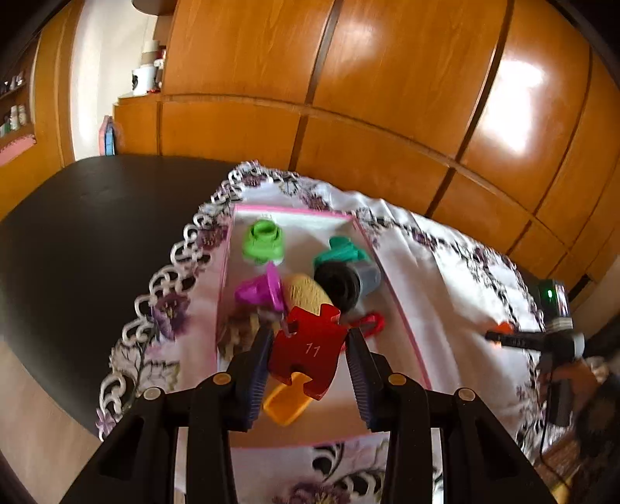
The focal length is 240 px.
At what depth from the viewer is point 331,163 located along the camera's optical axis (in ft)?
1.706

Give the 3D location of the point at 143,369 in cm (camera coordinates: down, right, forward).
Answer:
(9.0, -14.9, 16.5)

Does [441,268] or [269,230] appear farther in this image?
[441,268]

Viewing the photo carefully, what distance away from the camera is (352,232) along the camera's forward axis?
0.363m

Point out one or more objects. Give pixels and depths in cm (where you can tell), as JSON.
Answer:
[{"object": "glossy wood panels", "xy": [515, 105]}, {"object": "tray", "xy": [403, 333], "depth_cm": 24.0}]

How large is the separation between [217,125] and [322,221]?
379 mm

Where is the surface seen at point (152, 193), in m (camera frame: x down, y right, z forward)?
(-0.145, -0.292, 0.359)

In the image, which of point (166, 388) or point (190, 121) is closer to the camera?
point (166, 388)

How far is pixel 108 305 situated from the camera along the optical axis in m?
0.196

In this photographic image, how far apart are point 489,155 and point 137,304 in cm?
76.4

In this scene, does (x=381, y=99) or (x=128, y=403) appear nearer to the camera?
(x=128, y=403)

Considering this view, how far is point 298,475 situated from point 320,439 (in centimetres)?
3.9

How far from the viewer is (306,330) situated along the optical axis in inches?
4.48

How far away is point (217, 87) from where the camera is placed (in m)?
0.395

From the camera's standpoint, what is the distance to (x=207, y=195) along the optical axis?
1.239ft

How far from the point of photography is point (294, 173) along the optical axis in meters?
0.502

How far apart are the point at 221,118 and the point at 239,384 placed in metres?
0.581

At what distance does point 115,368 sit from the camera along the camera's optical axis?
0.154 meters
